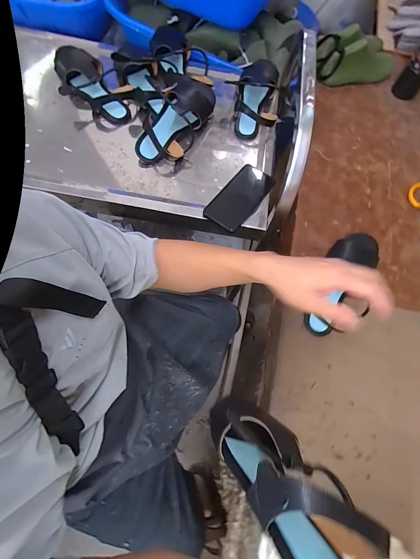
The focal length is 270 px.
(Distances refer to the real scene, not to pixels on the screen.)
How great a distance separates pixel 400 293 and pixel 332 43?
2.155ft

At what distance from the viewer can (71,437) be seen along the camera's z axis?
0.30m

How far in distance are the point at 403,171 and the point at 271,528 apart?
772 mm

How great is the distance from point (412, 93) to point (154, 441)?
1.11 m

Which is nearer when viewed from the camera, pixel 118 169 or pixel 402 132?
pixel 118 169

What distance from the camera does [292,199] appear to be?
48.9cm

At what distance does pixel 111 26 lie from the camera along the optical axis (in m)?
0.76

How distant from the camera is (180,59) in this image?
0.66 m

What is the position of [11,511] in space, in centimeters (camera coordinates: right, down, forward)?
(-15.8, 18.4, 21.2)

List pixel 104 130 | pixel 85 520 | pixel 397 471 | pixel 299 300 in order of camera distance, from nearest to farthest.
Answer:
pixel 299 300, pixel 397 471, pixel 85 520, pixel 104 130

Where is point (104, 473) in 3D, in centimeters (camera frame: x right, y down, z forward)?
(-19.1, 35.1, 48.1)

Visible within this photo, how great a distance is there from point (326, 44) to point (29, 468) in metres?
1.03

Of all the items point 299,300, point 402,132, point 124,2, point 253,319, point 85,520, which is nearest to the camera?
point 299,300

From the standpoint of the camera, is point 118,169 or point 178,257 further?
point 118,169

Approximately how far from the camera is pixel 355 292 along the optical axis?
0.29 metres

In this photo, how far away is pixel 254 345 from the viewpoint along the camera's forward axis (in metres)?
1.11

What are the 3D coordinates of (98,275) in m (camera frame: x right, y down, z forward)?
(-0.139, -0.005, 0.331)

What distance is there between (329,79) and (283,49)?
0.22 metres

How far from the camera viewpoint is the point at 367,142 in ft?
2.21

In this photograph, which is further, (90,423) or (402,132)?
(402,132)

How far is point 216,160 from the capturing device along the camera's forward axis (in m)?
0.60

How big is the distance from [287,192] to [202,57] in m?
0.49

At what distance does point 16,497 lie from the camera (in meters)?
0.22
